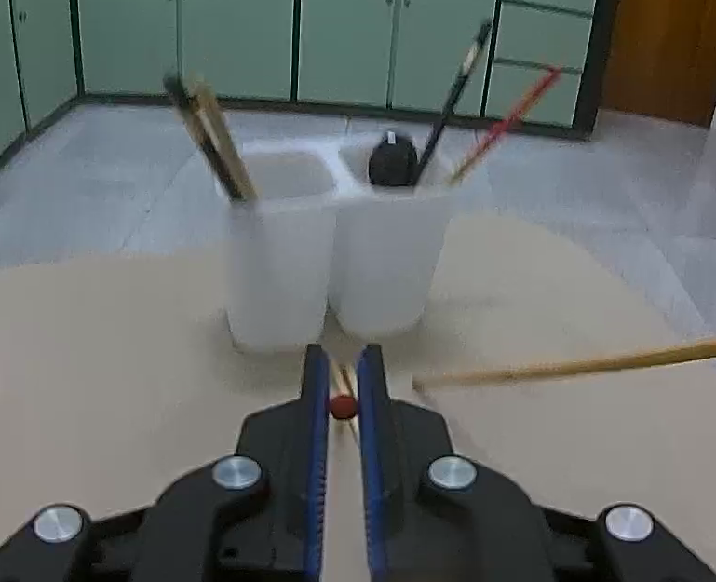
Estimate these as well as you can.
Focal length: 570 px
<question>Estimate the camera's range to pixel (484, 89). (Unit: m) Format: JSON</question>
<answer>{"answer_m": 2.04}</answer>
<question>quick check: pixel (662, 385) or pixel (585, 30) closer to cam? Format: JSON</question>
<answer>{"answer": "pixel (662, 385)"}</answer>
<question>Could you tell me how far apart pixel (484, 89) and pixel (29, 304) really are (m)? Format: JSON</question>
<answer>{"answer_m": 1.96}</answer>
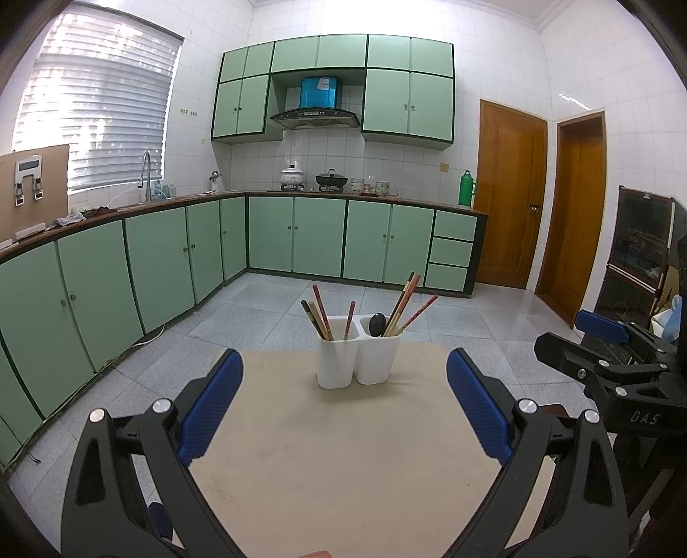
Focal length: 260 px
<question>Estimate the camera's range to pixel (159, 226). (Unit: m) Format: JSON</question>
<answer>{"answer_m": 1.23}</answer>
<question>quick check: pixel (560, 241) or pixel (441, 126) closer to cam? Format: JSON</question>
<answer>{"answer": "pixel (441, 126)"}</answer>
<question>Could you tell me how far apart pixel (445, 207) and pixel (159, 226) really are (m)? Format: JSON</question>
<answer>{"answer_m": 2.08}</answer>
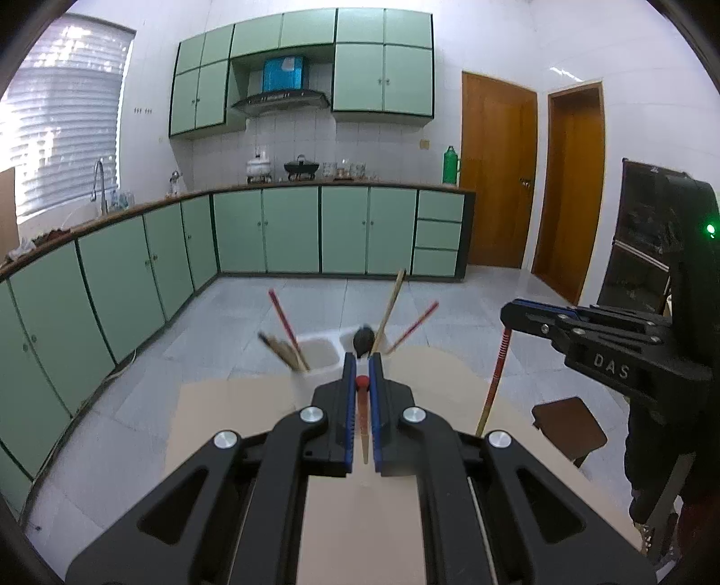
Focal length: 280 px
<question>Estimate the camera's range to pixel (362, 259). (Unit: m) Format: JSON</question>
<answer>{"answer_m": 2.19}</answer>
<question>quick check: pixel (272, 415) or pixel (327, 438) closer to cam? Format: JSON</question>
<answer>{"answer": "pixel (327, 438)"}</answer>
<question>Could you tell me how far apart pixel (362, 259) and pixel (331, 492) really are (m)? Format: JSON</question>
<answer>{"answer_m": 1.98}</answer>
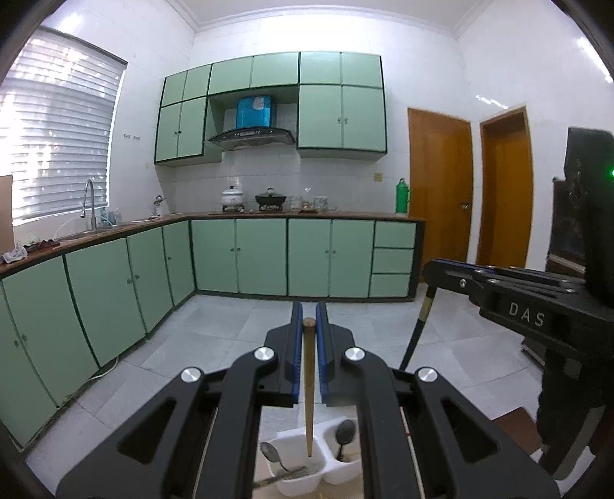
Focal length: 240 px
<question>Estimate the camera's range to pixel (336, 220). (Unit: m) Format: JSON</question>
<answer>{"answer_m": 1.93}</answer>
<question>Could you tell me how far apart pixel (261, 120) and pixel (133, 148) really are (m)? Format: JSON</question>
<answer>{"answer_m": 1.30}</answer>
